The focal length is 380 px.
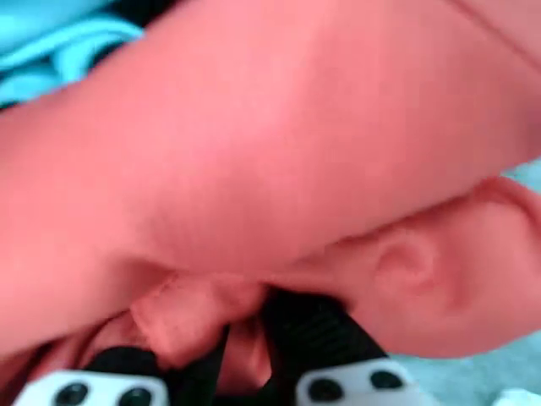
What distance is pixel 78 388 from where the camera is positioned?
2.86 inches

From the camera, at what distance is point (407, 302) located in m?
0.106

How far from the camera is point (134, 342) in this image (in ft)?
0.283

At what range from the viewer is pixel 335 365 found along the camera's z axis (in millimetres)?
82

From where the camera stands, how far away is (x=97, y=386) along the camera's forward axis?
72 millimetres

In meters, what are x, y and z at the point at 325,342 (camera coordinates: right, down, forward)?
(0.015, 0.033, 0.087)

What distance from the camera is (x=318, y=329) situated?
0.091 metres

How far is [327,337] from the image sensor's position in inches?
3.47

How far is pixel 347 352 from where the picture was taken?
0.277 ft

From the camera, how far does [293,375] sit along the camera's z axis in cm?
8.0
